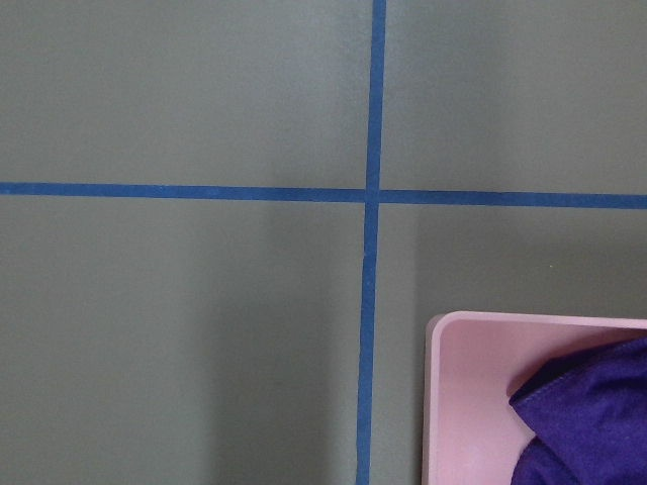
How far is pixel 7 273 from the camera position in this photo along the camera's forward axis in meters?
0.366

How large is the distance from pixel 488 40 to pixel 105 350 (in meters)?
0.366

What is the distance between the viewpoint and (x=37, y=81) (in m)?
0.375

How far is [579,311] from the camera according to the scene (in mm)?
324

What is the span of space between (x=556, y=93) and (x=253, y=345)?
0.935 ft

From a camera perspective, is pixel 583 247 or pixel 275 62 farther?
pixel 275 62

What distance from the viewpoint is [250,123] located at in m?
0.355

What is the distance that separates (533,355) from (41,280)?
36.9 centimetres

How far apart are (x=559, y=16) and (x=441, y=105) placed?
0.350 feet

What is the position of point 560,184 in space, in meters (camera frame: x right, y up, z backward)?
(0.167, 0.040, -0.331)

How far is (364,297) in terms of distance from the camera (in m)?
0.338

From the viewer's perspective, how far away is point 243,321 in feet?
1.131

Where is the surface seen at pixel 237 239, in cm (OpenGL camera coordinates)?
(-6.6, 0.1, -35.0)

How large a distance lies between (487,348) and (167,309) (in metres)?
0.234

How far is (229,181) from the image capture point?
354 millimetres

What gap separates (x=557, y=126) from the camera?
333 millimetres

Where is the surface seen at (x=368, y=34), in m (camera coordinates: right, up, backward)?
(0.033, 0.155, -0.351)

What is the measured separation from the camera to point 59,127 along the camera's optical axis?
0.370 m

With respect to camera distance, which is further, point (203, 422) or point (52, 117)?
point (52, 117)

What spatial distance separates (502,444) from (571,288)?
118 millimetres

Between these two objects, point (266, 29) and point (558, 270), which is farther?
point (266, 29)
